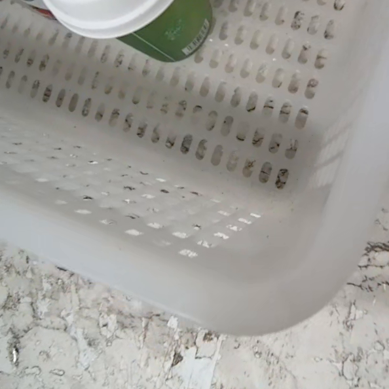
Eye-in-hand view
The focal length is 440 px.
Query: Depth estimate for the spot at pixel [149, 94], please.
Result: 26 centimetres.
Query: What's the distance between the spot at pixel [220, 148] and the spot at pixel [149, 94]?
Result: 5 centimetres.
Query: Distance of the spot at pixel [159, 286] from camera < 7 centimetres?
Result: No.
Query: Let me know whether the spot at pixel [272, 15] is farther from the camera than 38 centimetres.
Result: No.
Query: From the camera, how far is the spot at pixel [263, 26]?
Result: 24 centimetres.
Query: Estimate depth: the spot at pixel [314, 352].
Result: 22 centimetres.
